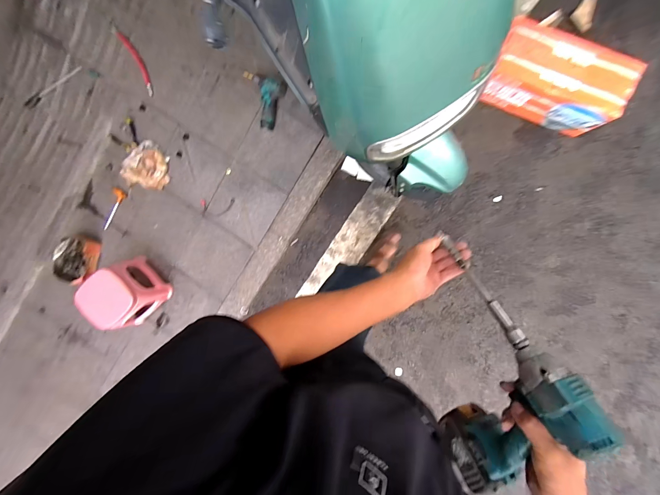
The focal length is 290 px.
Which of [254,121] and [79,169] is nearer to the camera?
[254,121]

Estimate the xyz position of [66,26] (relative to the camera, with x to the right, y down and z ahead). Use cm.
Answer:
(-113.8, -95.6, 124.3)

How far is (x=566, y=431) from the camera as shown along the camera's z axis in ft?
1.084

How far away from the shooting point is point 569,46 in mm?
945

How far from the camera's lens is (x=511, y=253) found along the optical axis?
4.009 feet

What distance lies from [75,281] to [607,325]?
2.325m

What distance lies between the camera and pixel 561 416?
1.100ft

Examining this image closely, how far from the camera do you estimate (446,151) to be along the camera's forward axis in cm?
85.1

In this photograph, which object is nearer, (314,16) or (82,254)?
(314,16)

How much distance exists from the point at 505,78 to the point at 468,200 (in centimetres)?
45.0

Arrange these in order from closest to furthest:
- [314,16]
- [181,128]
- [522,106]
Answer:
[314,16]
[522,106]
[181,128]

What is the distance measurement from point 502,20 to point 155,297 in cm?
145.0

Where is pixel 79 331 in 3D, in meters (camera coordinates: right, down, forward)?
(-1.208, 0.404, 1.389)

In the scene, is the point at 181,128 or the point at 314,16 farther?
the point at 181,128

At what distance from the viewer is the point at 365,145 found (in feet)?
2.051

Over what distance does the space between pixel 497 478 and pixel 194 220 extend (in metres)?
1.350

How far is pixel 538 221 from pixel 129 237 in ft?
5.934

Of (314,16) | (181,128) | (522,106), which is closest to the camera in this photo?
(314,16)

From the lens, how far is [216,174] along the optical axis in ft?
4.231

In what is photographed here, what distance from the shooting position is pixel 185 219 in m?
1.341

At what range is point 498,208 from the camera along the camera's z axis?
1.215 meters

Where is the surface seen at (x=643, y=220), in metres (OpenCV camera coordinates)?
(1.225, -0.106, 1.125)

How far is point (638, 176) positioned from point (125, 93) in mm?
2160
